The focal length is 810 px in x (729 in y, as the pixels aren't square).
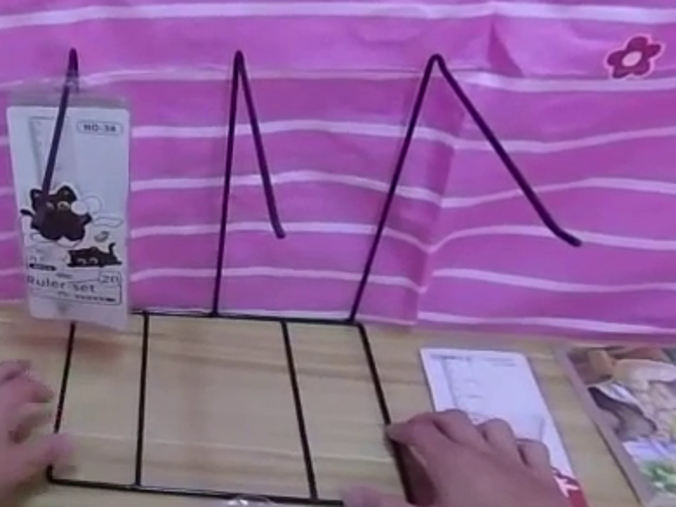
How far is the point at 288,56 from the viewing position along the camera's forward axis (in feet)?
1.904

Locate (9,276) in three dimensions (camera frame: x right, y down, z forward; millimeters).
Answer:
(-279, 22, 667)

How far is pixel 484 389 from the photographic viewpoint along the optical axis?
712mm

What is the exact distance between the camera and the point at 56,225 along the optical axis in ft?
1.797

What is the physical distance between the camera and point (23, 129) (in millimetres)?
501

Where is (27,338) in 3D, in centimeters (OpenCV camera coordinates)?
(-26.1, 8.3, 66.7)

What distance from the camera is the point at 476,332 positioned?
0.772 m

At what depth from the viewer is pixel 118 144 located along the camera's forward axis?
52.0 cm

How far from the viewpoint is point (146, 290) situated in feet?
2.335

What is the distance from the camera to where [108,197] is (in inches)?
21.38

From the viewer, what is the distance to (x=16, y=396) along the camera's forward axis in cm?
52.3
